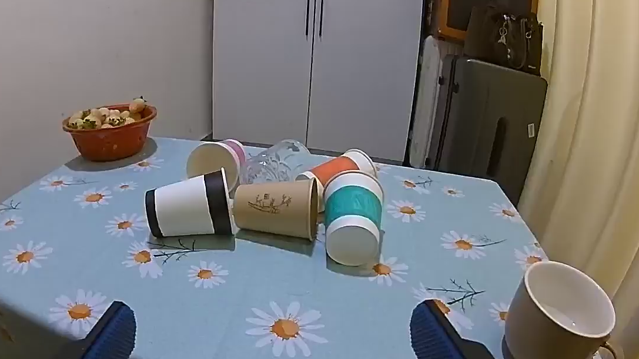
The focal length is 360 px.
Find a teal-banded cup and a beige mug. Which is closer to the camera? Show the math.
Teal-banded cup: at (354, 193), depth ≈ 37.6 cm
Beige mug: at (540, 331), depth ≈ 20.4 cm
Depths: 20.4 < 37.6
Closer: beige mug
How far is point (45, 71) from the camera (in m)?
0.759
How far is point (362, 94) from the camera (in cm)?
162.6
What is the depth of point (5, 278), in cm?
30.9
